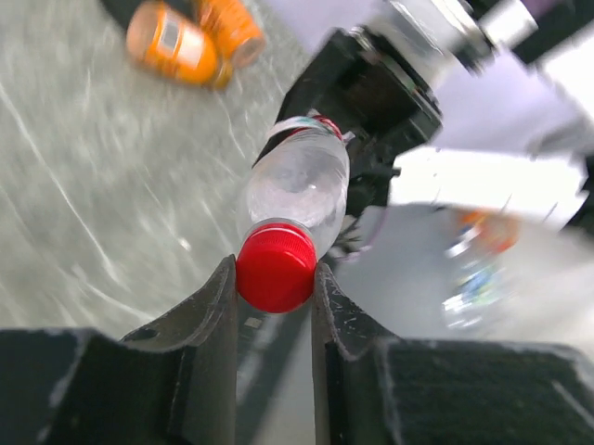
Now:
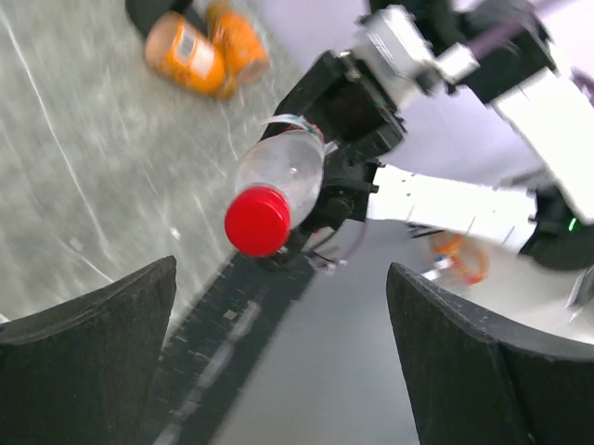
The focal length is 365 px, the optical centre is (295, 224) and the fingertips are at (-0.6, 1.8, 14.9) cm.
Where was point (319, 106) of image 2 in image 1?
[333, 95]
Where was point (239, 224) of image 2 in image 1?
[253, 278]
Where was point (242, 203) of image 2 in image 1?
[254, 252]
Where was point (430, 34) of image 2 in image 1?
out of view
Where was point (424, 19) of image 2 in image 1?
out of view
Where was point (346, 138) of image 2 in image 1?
[368, 128]
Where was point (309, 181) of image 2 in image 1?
[333, 196]
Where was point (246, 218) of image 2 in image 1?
[261, 271]
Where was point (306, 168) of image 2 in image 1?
[328, 181]
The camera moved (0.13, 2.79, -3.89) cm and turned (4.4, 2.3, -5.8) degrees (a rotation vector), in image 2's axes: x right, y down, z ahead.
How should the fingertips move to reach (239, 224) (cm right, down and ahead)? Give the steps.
Same point in image 1: (253, 278)
Lens distortion: small
Corrected for the turn = (253, 278) rotated by (-4.4, -2.3, 5.8) degrees = (231, 302)
Shift in y = 302 - 224 = 78 px
Pixels from centre = 302 - 224 = 78 px
Depth = (focal length × move down - pixels from centre × move ahead) / shift = (365 × 2.79 - 78 × (-3.89)) / 78 = (1018.35 - (-303.42)) / 78 = 1321.77 / 78 = 16.9 cm
Right of the camera = (x - centre x) × depth / focal length = (239 - 295) × 16.9 / 365 = -2.6 cm
Down from the camera = (y - centre y) × depth / focal length = (224 - 224) × 16.9 / 365 = 0.0 cm
From the fingertips = (right, down, depth) - fingertips = (-2.6, 0.0, 16.9) - (-0.6, 1.8, 14.9) = (-2.0, -1.8, 2.0) cm
Would the fingertips close on that exact spot? no
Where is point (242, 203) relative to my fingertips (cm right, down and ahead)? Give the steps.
Same point in image 1: (254, 252)
Lens distortion: small
Corrected for the turn = (254, 252) rotated by (-4.4, -2.3, 5.8) degrees = (235, 275)
Shift in y = 275 - 203 = 72 px
Pixels from centre = 275 - 224 = 51 px
Depth = (focal length × move down - pixels from centre × move ahead) / shift = (365 × 2.79 - 51 × (-3.89)) / 72 = (1018.35 - (-198.39)) / 72 = 1216.74 / 72 = 16.9 cm
Right of the camera = (x - centre x) × depth / focal length = (242 - 295) × 16.9 / 365 = -2.5 cm
Down from the camera = (y - centre y) × depth / focal length = (203 - 224) × 16.9 / 365 = -1.0 cm
From the fingertips = (right, down, depth) - fingertips = (-2.5, -1.0, 16.9) - (-0.6, 1.8, 14.9) = (-1.9, -2.8, 2.0) cm
Would the fingertips close on that exact spot? no
